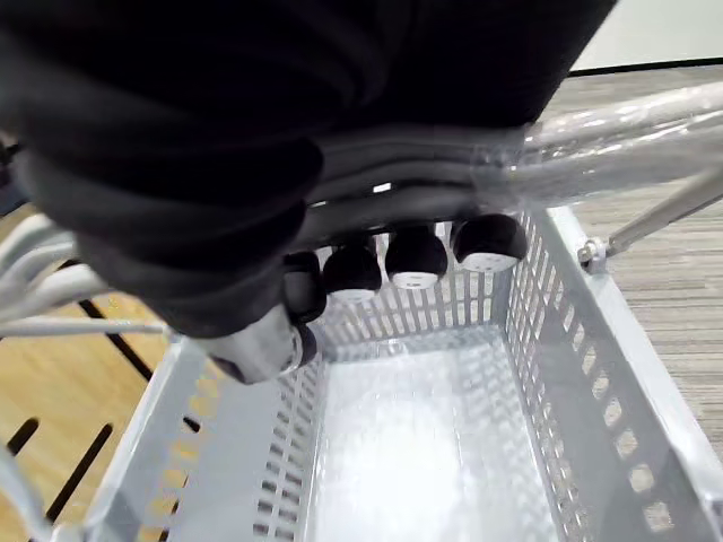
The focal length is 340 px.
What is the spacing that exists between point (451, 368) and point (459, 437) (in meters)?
0.068

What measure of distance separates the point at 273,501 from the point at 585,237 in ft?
0.923

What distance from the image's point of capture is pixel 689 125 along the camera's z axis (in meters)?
0.067

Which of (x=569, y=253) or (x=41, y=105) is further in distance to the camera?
(x=569, y=253)

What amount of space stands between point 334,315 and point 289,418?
117 millimetres

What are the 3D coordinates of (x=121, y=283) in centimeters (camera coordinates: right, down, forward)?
(-4.2, 0.0, 6.2)

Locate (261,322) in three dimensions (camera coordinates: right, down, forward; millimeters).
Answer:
(-21, 9, 79)

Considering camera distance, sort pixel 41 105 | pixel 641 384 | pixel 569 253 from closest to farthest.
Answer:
pixel 41 105, pixel 641 384, pixel 569 253

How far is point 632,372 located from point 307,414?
275mm

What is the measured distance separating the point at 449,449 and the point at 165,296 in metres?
0.318

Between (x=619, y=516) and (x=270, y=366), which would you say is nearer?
(x=270, y=366)

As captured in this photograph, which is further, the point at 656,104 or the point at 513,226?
the point at 513,226

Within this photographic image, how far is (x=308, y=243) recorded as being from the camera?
10.2 cm

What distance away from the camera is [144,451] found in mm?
171

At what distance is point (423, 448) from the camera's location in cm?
32.2

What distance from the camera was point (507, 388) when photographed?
1.094 ft

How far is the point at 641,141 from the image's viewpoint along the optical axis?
2.75 inches

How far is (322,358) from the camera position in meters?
0.400

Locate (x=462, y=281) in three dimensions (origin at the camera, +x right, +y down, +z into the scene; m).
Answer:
(0.109, -0.003, 0.337)

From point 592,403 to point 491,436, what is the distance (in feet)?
0.521

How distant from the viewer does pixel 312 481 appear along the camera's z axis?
32.5 cm

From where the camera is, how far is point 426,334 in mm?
390

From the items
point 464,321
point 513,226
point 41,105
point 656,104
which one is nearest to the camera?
point 41,105
